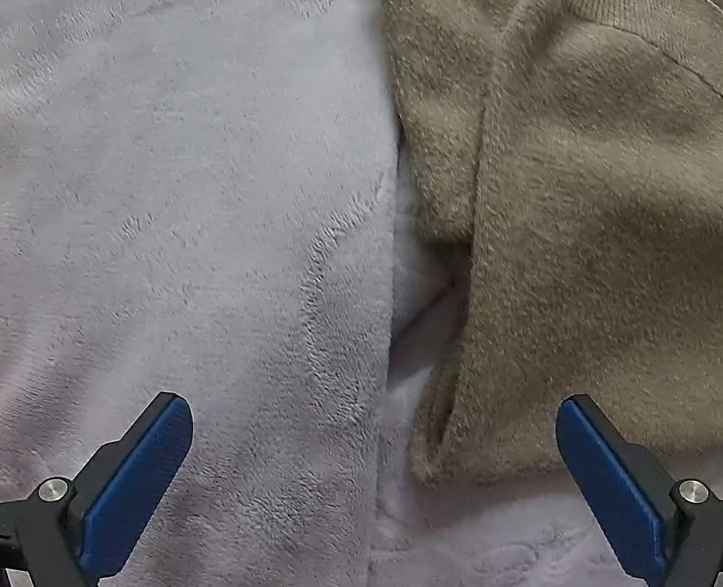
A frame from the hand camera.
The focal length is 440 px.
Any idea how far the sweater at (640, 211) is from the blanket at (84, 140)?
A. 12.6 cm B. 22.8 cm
B
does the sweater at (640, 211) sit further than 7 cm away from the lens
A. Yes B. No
A
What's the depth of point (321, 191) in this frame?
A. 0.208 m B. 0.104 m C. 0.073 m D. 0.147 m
D
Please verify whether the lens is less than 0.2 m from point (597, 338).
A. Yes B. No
A
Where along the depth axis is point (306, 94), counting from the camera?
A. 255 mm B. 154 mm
B
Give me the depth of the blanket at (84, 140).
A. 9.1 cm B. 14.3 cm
B
